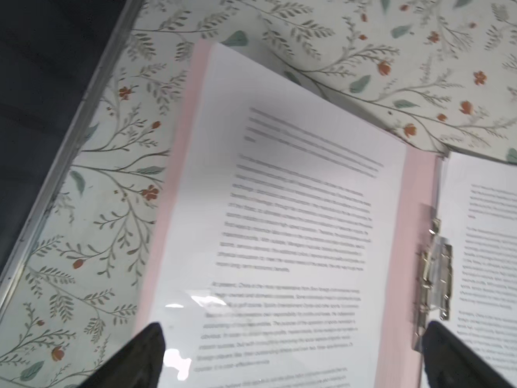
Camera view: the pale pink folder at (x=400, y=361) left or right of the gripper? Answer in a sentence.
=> In the photo, the pale pink folder at (x=400, y=361) is found to the right of the gripper.
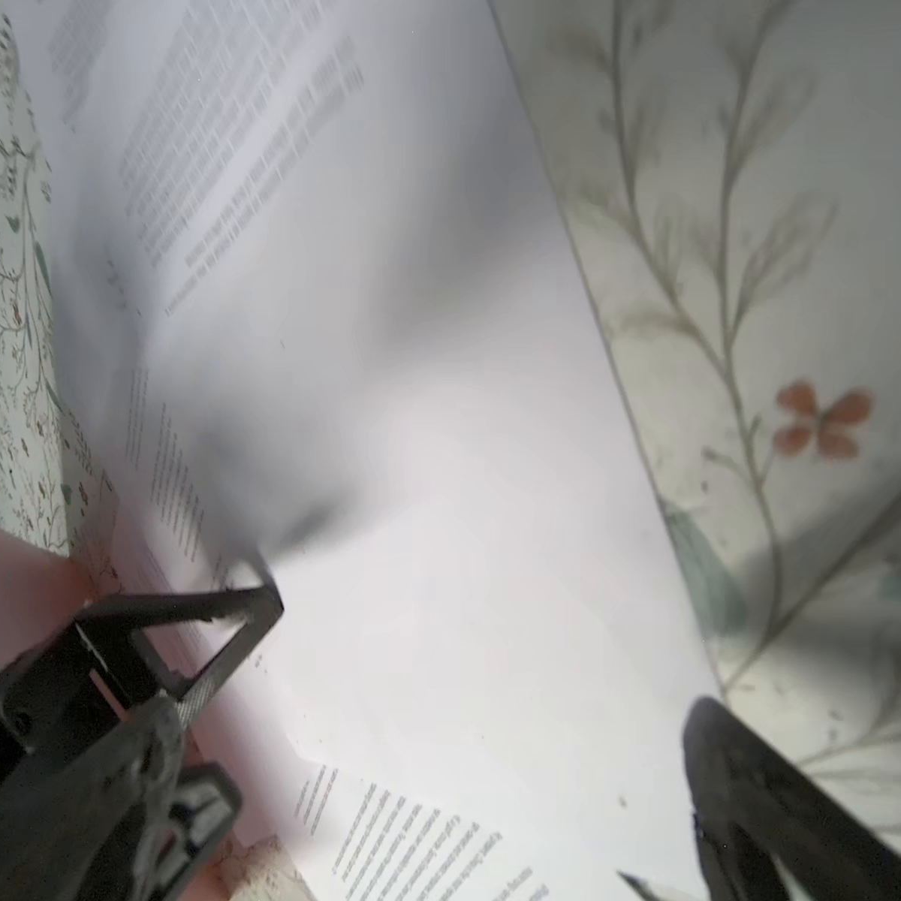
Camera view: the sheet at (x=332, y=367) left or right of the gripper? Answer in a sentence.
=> In the photo, the sheet at (x=332, y=367) is found to the left of the gripper.
